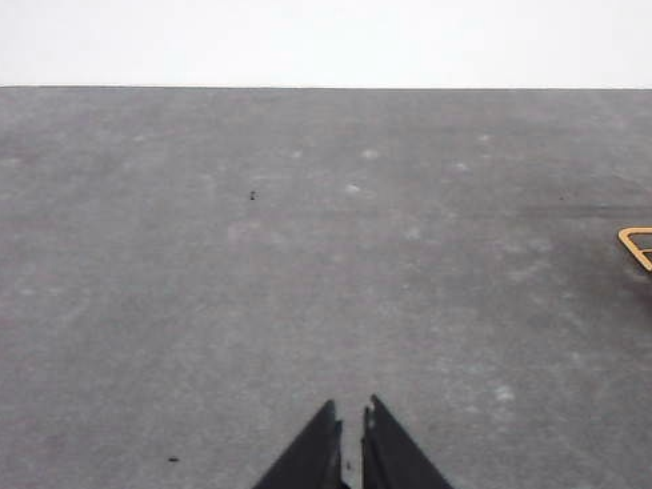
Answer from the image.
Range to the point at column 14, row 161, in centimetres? Depth: 53.6 centimetres.
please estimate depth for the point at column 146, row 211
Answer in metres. It's about 0.454 metres away.
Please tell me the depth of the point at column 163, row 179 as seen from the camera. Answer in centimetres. Close to 50.2 centimetres.
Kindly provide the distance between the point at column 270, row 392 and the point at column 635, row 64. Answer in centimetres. My estimate is 61.9 centimetres.
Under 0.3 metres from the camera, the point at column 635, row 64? Nope.
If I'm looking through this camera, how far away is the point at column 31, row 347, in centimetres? It's roughly 32.1 centimetres from the lens.
